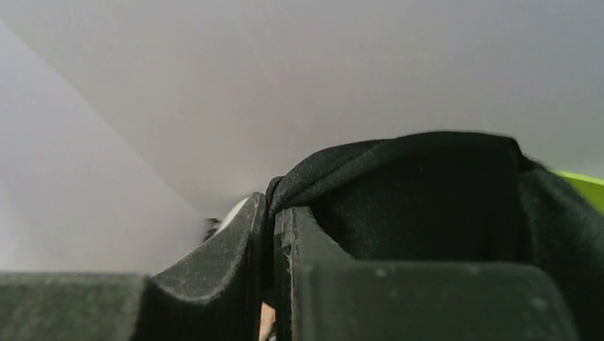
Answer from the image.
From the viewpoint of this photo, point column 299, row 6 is 0.562 m away.
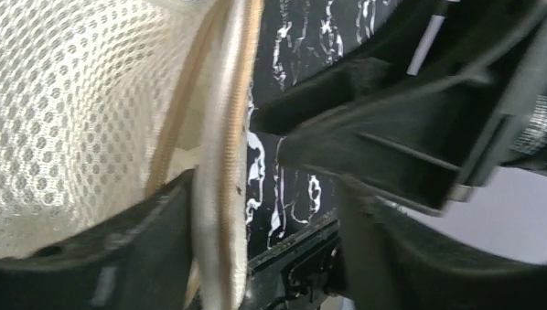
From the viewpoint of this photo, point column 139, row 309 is 0.086 m away.
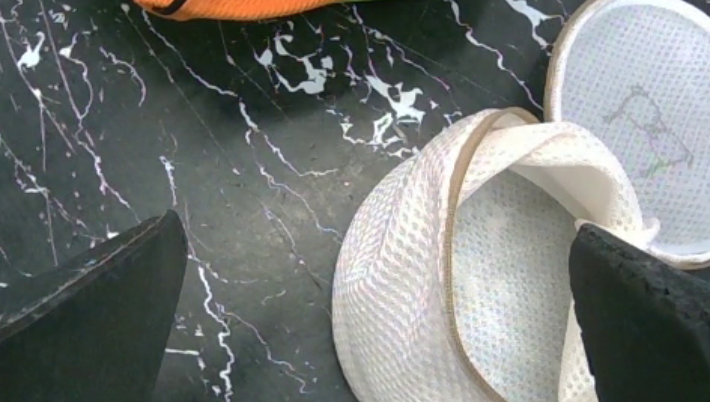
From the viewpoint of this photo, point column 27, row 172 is 0.338 m away.
